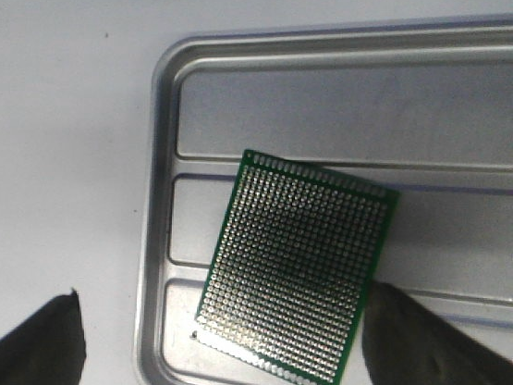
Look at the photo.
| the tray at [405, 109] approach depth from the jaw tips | 71 mm |
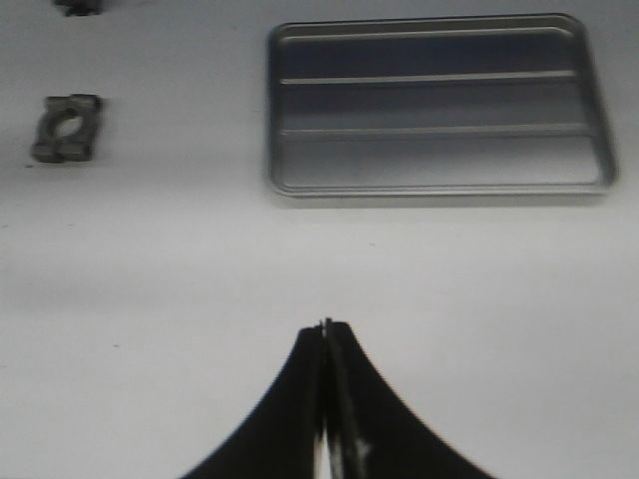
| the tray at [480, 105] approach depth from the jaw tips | 270 mm |
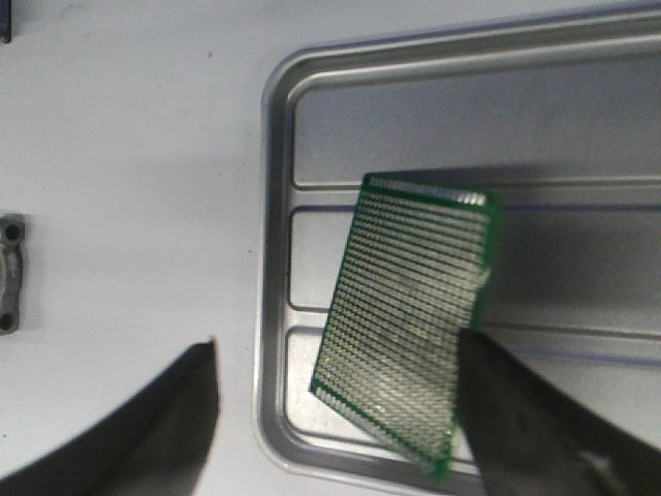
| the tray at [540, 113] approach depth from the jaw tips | 69 mm |
